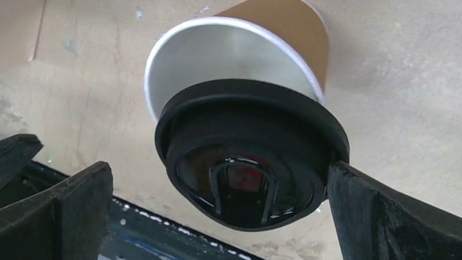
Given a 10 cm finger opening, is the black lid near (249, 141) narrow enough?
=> Yes.
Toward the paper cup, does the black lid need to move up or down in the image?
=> Up.
